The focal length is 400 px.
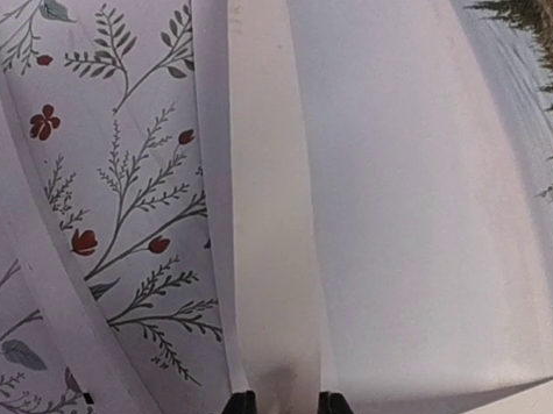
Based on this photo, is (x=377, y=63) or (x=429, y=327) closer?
(x=429, y=327)

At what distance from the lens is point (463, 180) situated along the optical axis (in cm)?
15.3

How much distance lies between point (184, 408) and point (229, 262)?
57 mm

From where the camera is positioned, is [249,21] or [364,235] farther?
[249,21]

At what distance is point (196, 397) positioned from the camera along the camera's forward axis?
0.426ft

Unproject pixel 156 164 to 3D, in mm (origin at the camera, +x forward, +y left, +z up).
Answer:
(151, 47, 17)

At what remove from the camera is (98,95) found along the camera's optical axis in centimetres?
15.9

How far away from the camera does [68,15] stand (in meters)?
0.170

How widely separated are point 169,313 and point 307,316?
50 millimetres

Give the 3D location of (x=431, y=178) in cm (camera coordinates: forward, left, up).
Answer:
(15.2, -6.3, 1.2)

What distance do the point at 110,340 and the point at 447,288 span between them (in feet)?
0.422

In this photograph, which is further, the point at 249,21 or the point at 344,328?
the point at 249,21

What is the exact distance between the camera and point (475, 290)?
142mm

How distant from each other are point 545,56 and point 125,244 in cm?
23.0

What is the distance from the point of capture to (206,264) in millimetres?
142

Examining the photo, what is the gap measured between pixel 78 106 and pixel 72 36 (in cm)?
4.3

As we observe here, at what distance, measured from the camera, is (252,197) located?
5.82 inches

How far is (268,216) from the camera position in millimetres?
146

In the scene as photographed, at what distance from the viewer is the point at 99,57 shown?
16.4 centimetres

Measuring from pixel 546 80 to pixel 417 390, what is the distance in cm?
16.8

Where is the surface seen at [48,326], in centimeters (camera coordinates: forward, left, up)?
(12.2, 8.2, -4.2)
